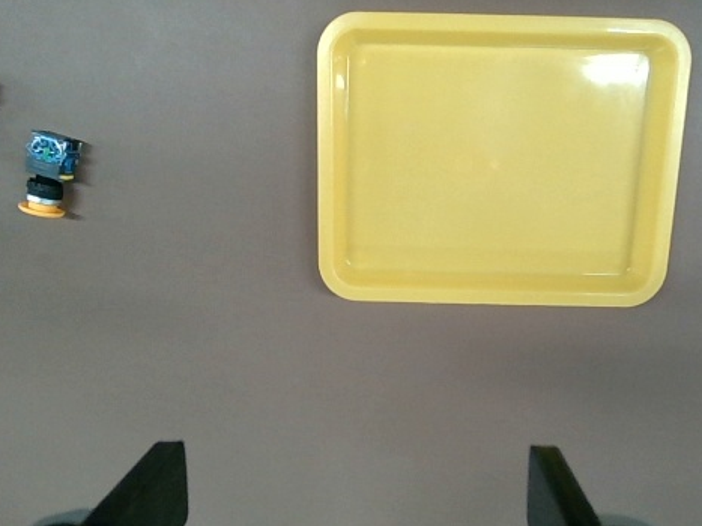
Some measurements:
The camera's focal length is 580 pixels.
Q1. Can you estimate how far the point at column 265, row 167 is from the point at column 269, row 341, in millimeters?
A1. 180 mm

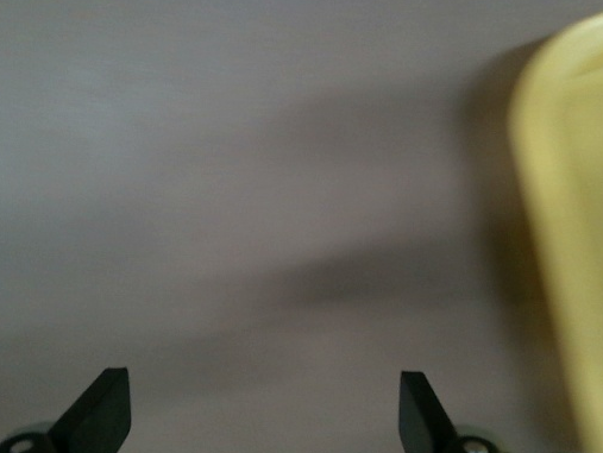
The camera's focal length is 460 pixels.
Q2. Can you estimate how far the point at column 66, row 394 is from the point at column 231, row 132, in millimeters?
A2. 181 mm

